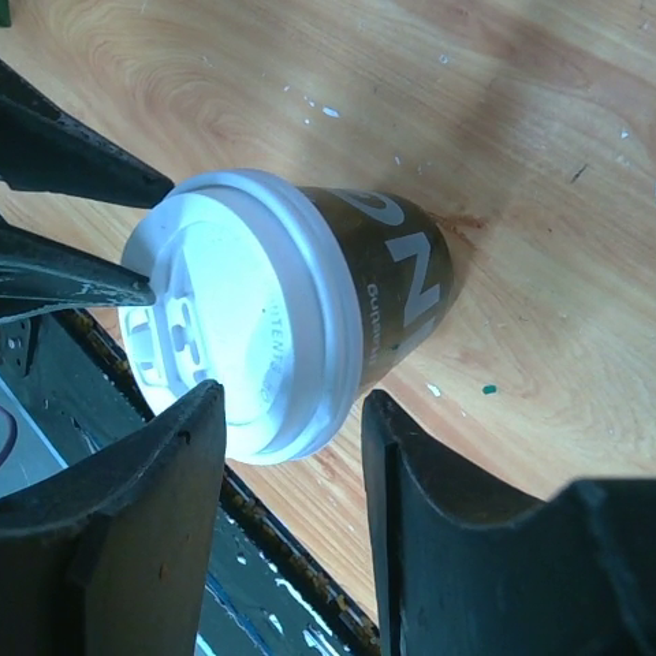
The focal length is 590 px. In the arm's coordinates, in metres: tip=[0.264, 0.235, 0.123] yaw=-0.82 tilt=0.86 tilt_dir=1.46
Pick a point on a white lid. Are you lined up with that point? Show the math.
White lid: pixel (250, 324)
Going straight down, the gripper lands at: (298, 392)
Offset right in the image ≈ -0.017 m
Offset up in the image ≈ 0.016 m
Image right, in the arm's axes = (cos(yaw), sin(yaw)) = (cos(-0.82), sin(-0.82)) = (0.682, -0.731)
Image up, in the arm's axes = (-sin(yaw), cos(yaw)) = (0.731, 0.682)
Move = offset right × image right + offset up × image up = -0.017 × (0.682, -0.731) + 0.016 × (0.731, 0.682) = (0.000, 0.023) m
New position = tip + move = (0.264, 0.235) + (0.000, 0.023) = (0.264, 0.258) m
Length of the move = √(0.000² + 0.023²) = 0.023 m
Lined up (within 0.02 m)? 0.023 ≥ 0.02, so no
